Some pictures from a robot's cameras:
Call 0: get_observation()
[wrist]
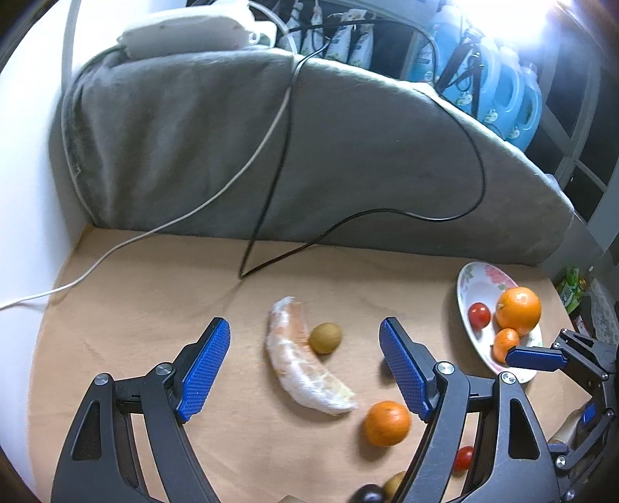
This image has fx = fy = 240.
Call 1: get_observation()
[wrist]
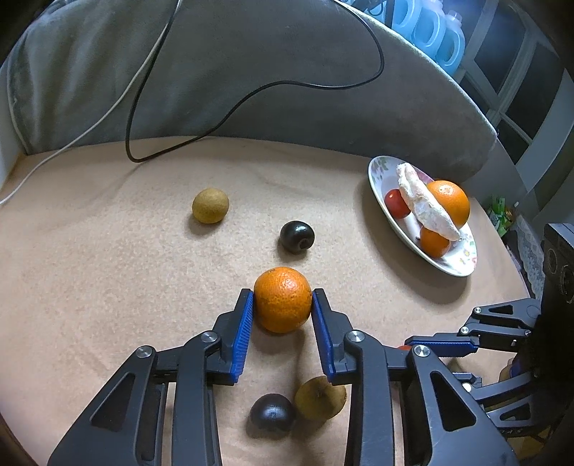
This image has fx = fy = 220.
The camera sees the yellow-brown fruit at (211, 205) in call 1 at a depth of 14 centimetres.
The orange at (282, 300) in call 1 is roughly 3 centimetres across.
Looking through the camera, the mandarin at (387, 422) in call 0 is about 12 centimetres away.
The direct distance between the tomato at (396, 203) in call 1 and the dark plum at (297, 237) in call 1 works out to 13 centimetres.
